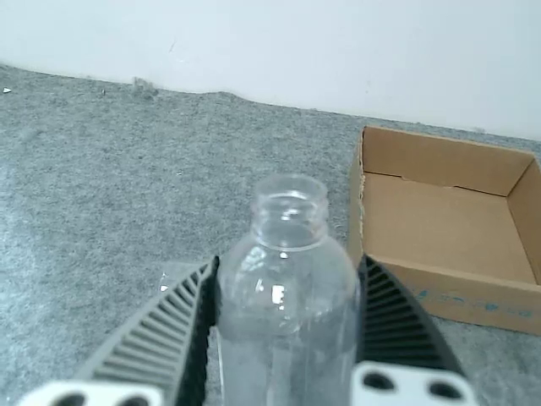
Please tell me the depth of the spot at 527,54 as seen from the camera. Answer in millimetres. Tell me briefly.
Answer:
The camera is separated from the spot at 527,54 by 449 mm.
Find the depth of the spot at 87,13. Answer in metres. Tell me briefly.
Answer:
The spot at 87,13 appears at a camera distance of 0.481 m.
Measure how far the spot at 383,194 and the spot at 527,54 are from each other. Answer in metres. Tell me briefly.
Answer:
From the spot at 383,194 to the spot at 527,54 it is 0.253 m.
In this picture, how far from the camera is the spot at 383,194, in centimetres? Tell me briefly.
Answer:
From the lens, the spot at 383,194 is about 40.1 cm away.
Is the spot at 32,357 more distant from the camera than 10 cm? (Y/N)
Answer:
Y.
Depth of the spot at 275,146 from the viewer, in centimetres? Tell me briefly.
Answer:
From the lens, the spot at 275,146 is about 43.4 cm away.
